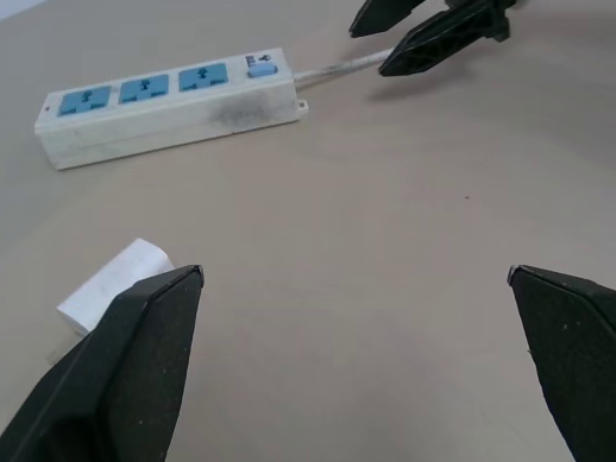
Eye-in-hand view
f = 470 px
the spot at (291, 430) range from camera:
6.1 inches
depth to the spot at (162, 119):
11.2 inches
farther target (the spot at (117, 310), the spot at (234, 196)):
The spot at (234, 196)
